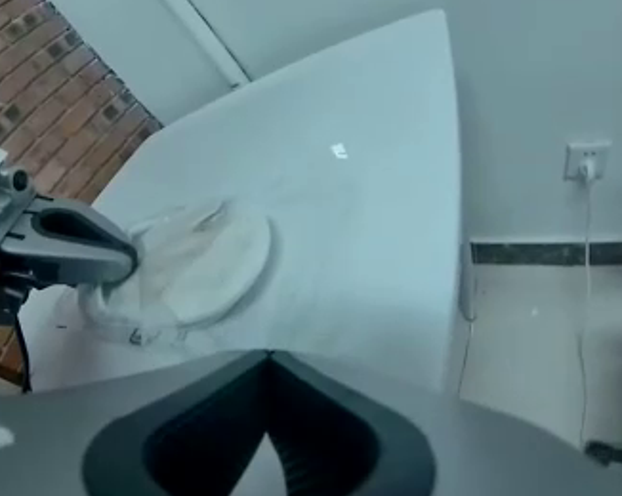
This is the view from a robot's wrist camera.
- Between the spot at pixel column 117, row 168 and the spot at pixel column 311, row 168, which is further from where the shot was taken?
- The spot at pixel column 117, row 168
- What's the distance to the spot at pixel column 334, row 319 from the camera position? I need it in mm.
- 139 mm
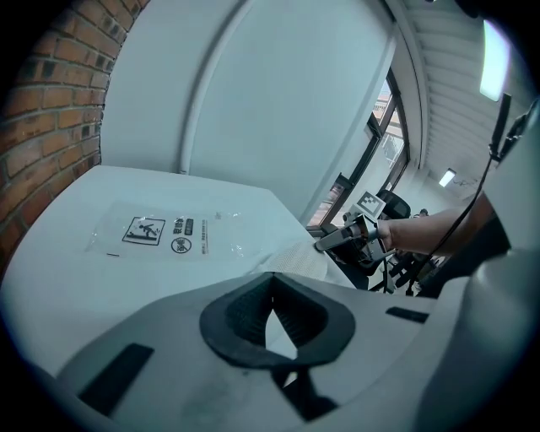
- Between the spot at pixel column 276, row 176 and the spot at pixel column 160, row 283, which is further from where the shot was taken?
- The spot at pixel column 276, row 176
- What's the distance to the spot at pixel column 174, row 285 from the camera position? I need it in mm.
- 152 mm
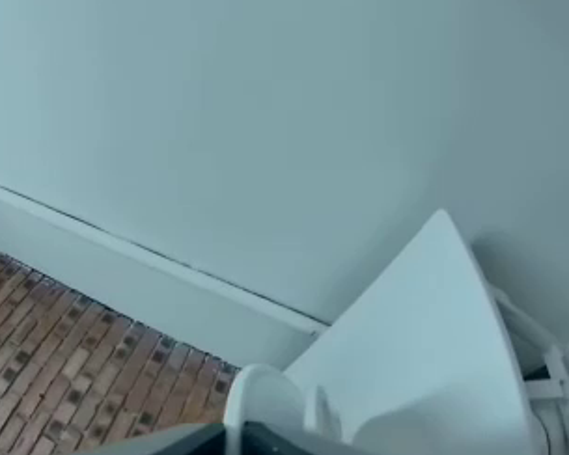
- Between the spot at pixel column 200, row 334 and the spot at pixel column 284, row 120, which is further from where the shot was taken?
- The spot at pixel column 200, row 334
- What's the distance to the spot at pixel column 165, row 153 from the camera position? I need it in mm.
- 525 mm
